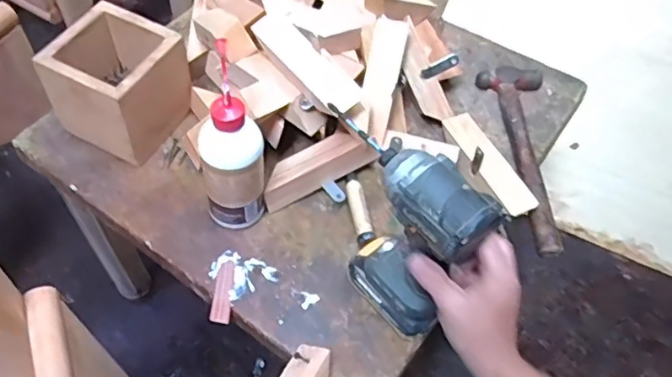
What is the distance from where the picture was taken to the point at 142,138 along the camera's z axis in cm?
72.8

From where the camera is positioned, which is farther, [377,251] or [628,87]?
[628,87]

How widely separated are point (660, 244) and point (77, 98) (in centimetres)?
128.9

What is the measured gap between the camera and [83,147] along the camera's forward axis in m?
0.768

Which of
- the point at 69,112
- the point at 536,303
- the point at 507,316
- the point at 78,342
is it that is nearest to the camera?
the point at 507,316

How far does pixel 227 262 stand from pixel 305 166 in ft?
0.533

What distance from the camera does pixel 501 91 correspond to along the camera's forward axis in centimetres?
87.7

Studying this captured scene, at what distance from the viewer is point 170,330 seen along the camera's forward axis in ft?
3.864

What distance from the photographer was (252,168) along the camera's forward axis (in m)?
0.639

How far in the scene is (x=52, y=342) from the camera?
0.555 m

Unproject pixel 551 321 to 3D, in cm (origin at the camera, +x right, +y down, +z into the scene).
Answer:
(47.2, 29.6, 126.8)

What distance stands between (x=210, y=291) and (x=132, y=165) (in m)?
0.225

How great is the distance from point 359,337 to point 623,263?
0.967m

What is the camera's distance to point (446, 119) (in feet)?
2.648

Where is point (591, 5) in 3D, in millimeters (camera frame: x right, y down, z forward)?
(572, -412, 1331)

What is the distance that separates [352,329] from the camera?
64.9 cm

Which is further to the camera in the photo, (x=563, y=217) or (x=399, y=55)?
(x=563, y=217)

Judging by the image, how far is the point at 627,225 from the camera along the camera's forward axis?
4.510 ft

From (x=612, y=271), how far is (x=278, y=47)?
1033 millimetres

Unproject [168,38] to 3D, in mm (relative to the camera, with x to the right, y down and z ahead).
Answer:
(-221, -198, 725)

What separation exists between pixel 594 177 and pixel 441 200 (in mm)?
1018

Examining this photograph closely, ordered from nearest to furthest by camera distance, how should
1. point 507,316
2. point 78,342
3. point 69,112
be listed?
point 507,316, point 78,342, point 69,112
